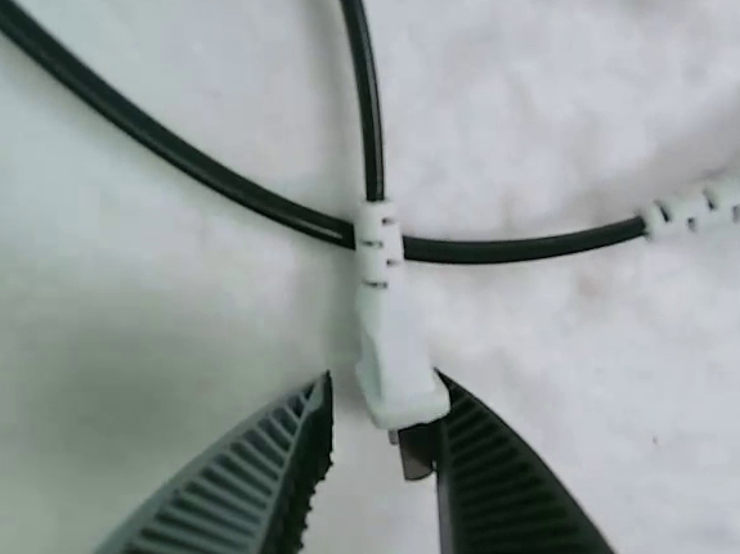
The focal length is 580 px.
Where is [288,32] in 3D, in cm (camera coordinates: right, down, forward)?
(-1.3, -3.9, 9.3)

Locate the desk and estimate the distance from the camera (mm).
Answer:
[111, 366], 120 mm

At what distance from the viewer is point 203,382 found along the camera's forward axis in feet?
0.406

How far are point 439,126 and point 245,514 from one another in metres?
0.071

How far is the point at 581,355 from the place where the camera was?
13.0 centimetres

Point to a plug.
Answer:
(389,347)

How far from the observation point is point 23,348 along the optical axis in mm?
115

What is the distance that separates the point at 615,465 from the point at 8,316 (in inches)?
5.63

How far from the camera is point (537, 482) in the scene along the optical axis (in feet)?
0.317

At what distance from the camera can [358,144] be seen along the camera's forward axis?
0.102 metres

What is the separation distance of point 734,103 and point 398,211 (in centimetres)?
6.3

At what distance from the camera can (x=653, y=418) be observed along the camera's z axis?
14.3 cm

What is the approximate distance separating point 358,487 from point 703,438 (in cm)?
8.8

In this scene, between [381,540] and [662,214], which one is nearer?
[662,214]

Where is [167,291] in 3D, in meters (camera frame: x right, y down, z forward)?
(-0.039, 0.003, 0.113)

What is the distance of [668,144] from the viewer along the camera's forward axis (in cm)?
10.9

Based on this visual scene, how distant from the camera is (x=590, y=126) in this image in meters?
0.105
